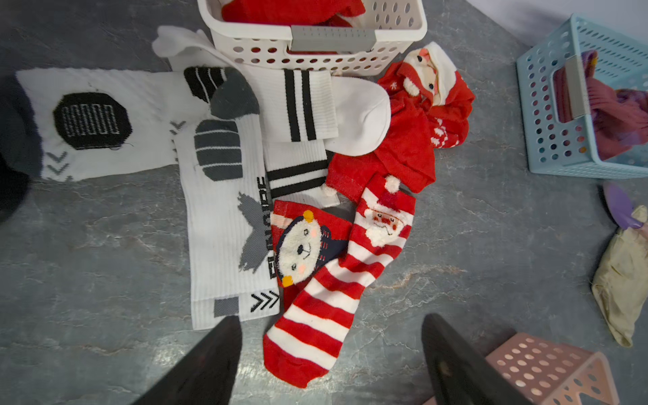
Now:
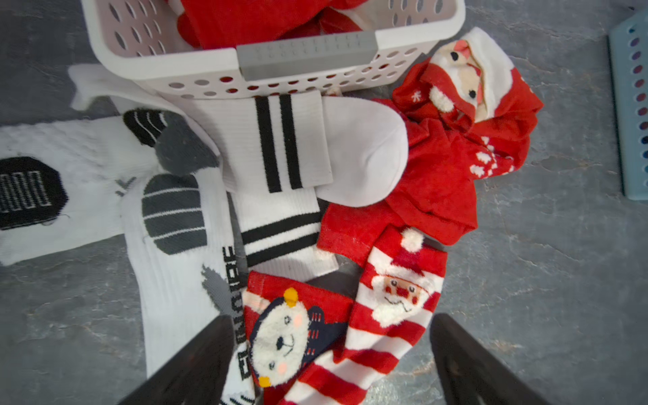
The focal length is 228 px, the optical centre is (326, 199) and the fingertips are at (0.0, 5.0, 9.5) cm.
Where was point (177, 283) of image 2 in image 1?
[219, 205]
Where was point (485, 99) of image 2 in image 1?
[439, 90]
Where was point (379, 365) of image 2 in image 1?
[371, 270]
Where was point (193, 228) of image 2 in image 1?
[232, 163]
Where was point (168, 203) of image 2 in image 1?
[215, 140]
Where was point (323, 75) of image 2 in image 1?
[334, 58]
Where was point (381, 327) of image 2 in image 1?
[372, 244]
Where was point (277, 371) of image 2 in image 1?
[298, 270]
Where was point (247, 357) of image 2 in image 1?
[274, 262]
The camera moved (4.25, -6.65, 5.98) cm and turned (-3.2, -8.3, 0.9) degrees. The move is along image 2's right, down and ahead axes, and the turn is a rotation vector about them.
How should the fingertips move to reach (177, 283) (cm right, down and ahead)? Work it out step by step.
Same point in image 1: (219, 205)
Lens distortion: small
Without the rotation = (219, 205) rotated by (3.2, 8.3, -0.9) degrees = (257, 194)
Parallax in y = 194 − 283 = -89 px
Pixels from centre = 194 − 199 = -5 px
Depth = (focal length × move down − pixels from centre × move ahead) ÷ parallax = (228 × (-6.65) − (-5) × 5.98) ÷ (-89) = (-1516.2 − (-29.9)) ÷ (-89) = -1486.3 ÷ (-89) = 16.7 cm
Right of the camera ≈ -10.9 cm
Down from the camera ≈ 5.8 cm
Offset = (right, down, depth) − fingertips = (-10.9, 5.8, 16.7) − (0.0, 5.0, 9.5) = (-10.9, 0.8, 7.2) cm
Between the fingers? no
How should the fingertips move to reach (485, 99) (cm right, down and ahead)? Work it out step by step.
Same point in image 1: (439, 90)
Lens distortion: small, but non-square pixels can throw off triangulation
Depth ≈ 20.3 cm
Right of the camera ≈ 14.2 cm
Down from the camera ≈ -8.4 cm
Offset = (right, down, depth) − fingertips = (14.2, -8.4, 20.3) − (0.0, 5.0, 9.5) = (14.2, -13.4, 10.8) cm
Between the fingers? no
